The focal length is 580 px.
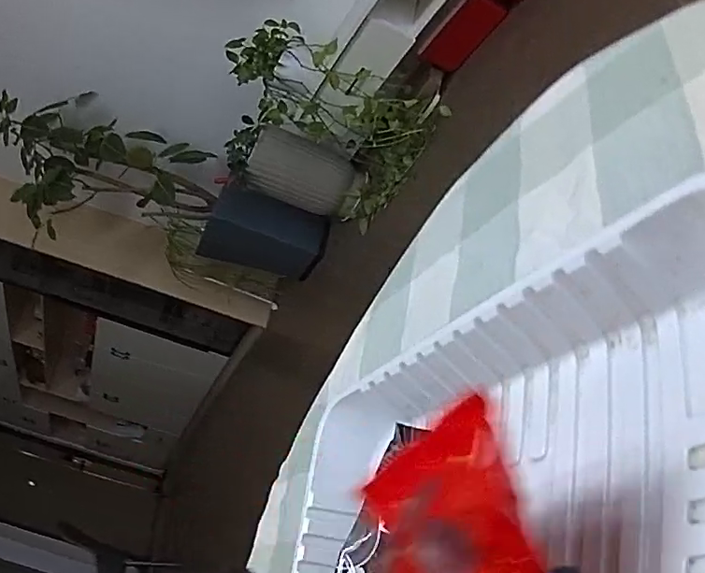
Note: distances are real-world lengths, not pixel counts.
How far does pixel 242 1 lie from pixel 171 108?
64.9 centimetres

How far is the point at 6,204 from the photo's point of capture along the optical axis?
9.326 feet

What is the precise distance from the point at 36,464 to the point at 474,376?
565.0 cm

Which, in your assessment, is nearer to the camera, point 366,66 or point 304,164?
point 366,66

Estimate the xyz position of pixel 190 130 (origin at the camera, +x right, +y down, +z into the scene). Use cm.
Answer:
(-74.5, -75.2, 253.7)

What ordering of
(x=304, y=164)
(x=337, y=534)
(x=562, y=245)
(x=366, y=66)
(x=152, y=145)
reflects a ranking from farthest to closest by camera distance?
(x=152, y=145) > (x=304, y=164) > (x=366, y=66) > (x=337, y=534) > (x=562, y=245)

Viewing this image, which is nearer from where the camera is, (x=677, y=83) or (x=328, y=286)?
(x=677, y=83)

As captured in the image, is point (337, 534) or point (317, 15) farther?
point (317, 15)

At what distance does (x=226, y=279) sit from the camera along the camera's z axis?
3077 mm

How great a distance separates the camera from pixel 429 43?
1.896 meters

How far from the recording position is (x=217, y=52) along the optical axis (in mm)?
2201

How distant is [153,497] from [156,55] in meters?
4.160

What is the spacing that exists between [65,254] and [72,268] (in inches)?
8.66

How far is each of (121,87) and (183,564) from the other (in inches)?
110.15

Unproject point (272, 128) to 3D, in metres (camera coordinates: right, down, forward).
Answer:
(-0.318, -0.640, 2.219)

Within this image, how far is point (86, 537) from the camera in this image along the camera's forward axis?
3322 millimetres

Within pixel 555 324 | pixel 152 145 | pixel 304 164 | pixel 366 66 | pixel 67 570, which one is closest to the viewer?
pixel 555 324

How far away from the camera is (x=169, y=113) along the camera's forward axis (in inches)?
97.36

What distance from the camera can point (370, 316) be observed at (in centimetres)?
42.8

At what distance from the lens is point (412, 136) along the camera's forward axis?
76.63 inches

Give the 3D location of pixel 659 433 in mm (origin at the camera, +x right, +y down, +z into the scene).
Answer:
(96, 42, 156)

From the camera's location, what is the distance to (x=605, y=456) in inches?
6.77

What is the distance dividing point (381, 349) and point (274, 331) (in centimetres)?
258.5
